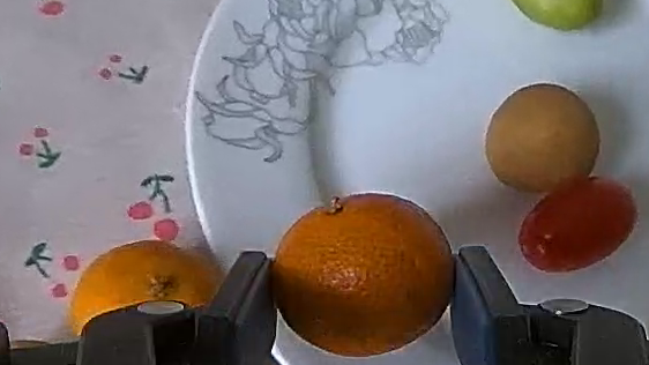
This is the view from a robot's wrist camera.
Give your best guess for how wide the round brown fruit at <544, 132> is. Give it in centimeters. approximately 2.9 centimeters
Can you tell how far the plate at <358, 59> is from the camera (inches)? approximately 9.4 inches
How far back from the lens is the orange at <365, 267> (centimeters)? approximately 14.2 centimeters
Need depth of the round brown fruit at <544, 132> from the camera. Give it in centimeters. approximately 20.8 centimeters
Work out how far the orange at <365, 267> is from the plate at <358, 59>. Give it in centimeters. approximately 10.4 centimeters
